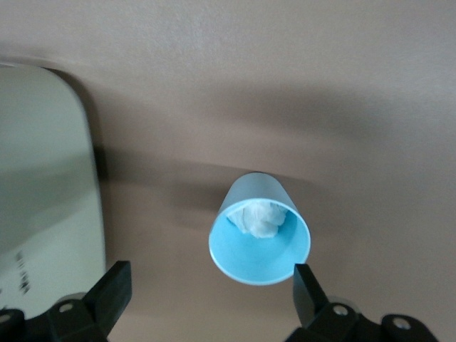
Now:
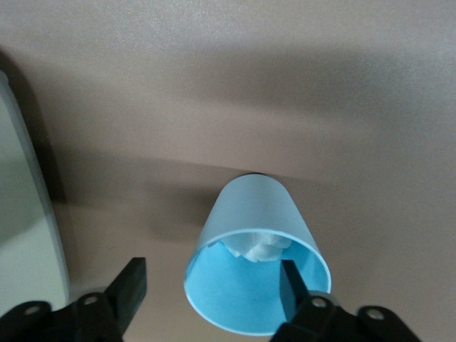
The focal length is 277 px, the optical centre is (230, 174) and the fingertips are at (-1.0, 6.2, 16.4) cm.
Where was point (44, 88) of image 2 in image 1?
[105, 107]
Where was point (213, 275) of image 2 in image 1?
[226, 246]
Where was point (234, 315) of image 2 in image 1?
[242, 270]
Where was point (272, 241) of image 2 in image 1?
[270, 218]
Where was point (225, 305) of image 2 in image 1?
[236, 265]
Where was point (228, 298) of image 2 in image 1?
[238, 261]
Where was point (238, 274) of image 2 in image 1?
[245, 246]
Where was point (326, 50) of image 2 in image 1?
[308, 85]
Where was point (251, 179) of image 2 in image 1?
[254, 176]
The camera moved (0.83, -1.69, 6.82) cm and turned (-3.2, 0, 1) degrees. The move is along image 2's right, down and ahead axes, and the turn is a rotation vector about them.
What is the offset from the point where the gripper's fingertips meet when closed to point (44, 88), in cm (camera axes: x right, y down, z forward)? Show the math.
Match in image 1: (105, 107)
Lens distortion: small
With the camera's turn undone = (105, 107) rotated by (3.2, 0, -1) degrees = (102, 93)
Parallax in x = 102 - 44 = 58 px
Pixels from centre = 102 - 230 = -128 px
Depth = (focal length × move right - pixels from centre × move ahead) / parallax = (277 × 0.83 - (-128) × 6.82) / 58 = (229.91 - (-872.96)) / 58 = 1102.87 / 58 = 19.0 cm
Right of the camera = (x - centre x) × depth / focal length = (44 - 230) × 19.0 / 277 = -12.8 cm
Down from the camera = (y - centre y) × depth / focal length = (88 - 174) × 19.0 / 277 = -5.9 cm
Offset = (right, down, depth) - fingertips = (-12.8, -5.9, 19.0) - (-1.0, 6.2, 16.4) = (-11.8, -12.1, 2.6) cm
Is that point where the fingertips would close? no
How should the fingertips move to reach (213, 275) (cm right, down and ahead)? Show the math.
Match in image 1: (226, 246)
Lens distortion: small
With the camera's turn undone = (226, 246) rotated by (3.2, 0, -1) degrees = (227, 230)
Parallax in y = 230 - 275 = -45 px
Pixels from centre = 230 - 174 = 56 px
Depth = (focal length × move down - pixels from centre × move ahead) / parallax = (277 × (-1.69) - 56 × 6.82) / (-45) = (-468.13 - 381.92) / (-45) = -850.05 / (-45) = 18.9 cm
Right of the camera = (x - centre x) × depth / focal length = (213 - 230) × 18.9 / 277 = -1.2 cm
Down from the camera = (y - centre y) × depth / focal length = (275 - 174) × 18.9 / 277 = 6.9 cm
Offset = (right, down, depth) - fingertips = (-1.2, 6.9, 18.9) - (-1.0, 6.2, 16.4) = (-0.2, 0.7, 2.5) cm
Is that point where the fingertips would close? no
